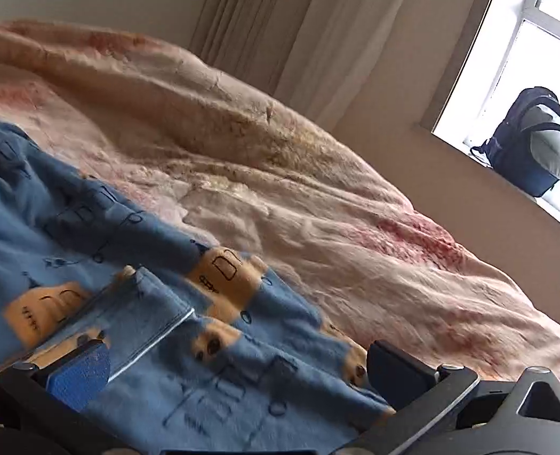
The distance from the camera to the dark backpack at (538,146) exceeds that to the folded ridge at (138,306) by 117.0 centimeters.
The distance from the camera to the pink bedspread at (287,178) exceeds that to the spot at pixel (354,434) by 24.2 centimeters.
The distance from the camera to the spot at pixel (218,166) exceeds that to the spot at pixel (159,337) by 19.8 centimeters.
The distance from the camera to the spot at pixel (180,35) exceeds that to the spot at pixel (20,98) by 165.4 centimeters.
The distance from the camera to the spot at pixel (282,7) exceeds that to the spot at pixel (148,158) by 136.7 centimeters.
The vector from the spot at pixel (354,434) to the folded ridge at (138,306) has a length of 13.6 centimeters.
The vector from the pink bedspread at (287,178) to the dark backpack at (538,146) has a length of 143.7 centimeters.
As the crow flies, the spot at pixel (282,7) to the spot at pixel (20,98) is 169.3 centimeters.
